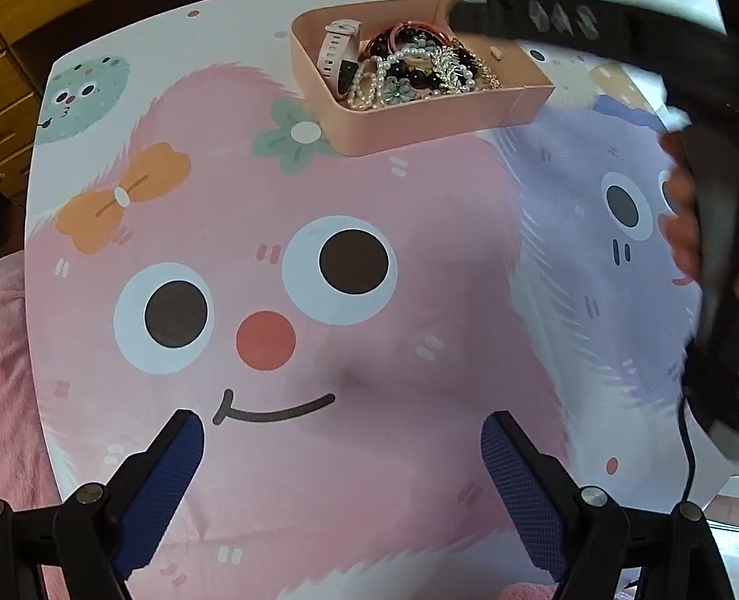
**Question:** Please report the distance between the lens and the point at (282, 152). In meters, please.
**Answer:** Somewhere near 0.247 meters.

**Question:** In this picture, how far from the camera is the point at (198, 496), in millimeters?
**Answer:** 183 millimeters or so.

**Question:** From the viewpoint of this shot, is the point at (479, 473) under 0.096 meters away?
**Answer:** no

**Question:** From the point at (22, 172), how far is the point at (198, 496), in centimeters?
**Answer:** That's roughly 116.1 centimeters.

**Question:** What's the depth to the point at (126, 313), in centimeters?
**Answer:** About 20.5 centimeters from the camera.

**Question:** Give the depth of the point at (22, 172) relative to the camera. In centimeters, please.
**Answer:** It's 72.5 centimeters away.

